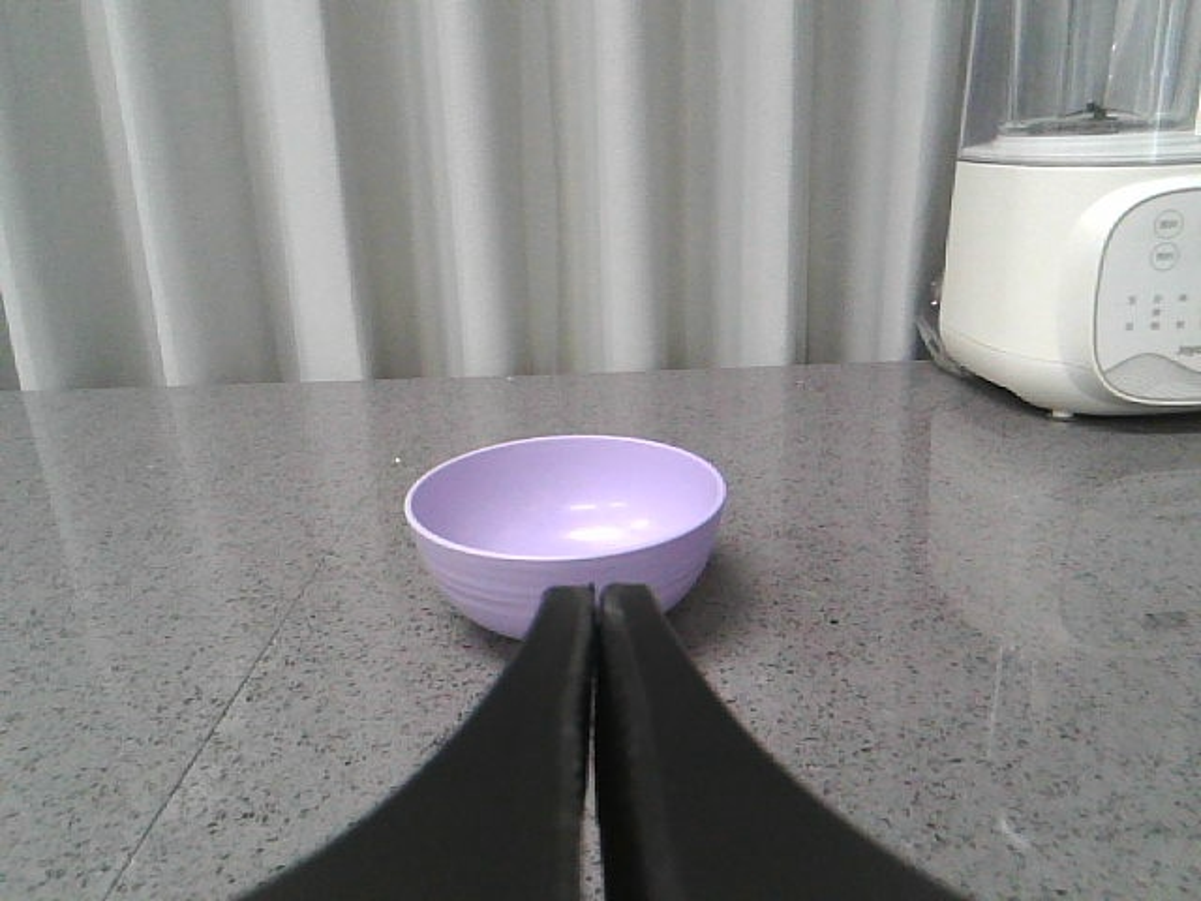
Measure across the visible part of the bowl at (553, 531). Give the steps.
Real size ≈ 12.2 cm
Edge pixels: (421, 557), (723, 499)
Apparent size = √((723 - 421)² + (557 - 499)²) = 308 px
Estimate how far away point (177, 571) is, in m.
0.459
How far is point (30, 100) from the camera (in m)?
0.748
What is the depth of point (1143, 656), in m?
0.358
